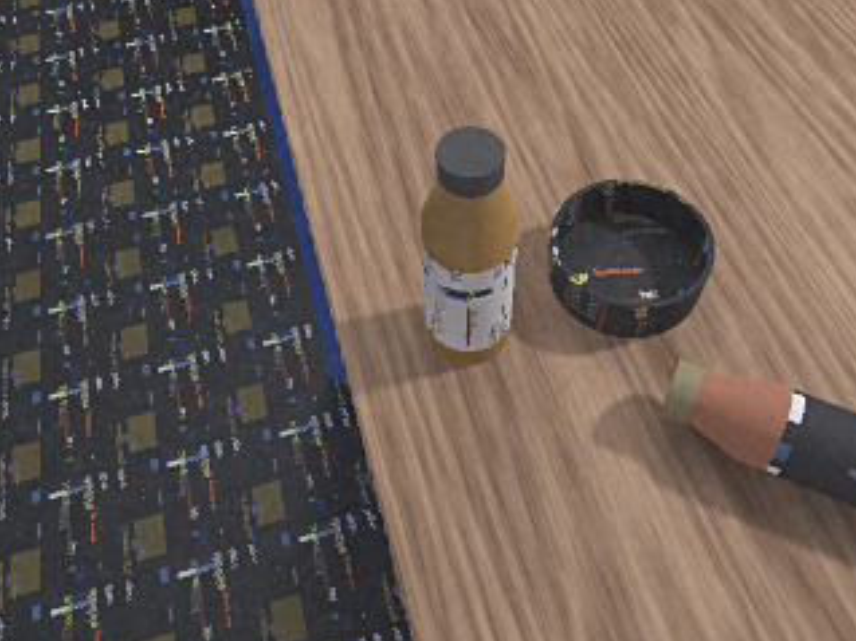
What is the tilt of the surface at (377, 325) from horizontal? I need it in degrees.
0 degrees
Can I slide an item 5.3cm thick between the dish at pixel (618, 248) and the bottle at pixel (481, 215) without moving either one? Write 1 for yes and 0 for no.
0
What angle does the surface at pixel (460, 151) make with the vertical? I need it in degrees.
90 degrees
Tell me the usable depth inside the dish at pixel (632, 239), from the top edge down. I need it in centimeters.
2.7cm
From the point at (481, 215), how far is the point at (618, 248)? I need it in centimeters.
15.5cm
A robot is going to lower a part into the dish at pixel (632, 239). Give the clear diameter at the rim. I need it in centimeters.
8.4cm
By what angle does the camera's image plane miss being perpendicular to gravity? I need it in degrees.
33 degrees
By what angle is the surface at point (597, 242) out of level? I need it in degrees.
0 degrees
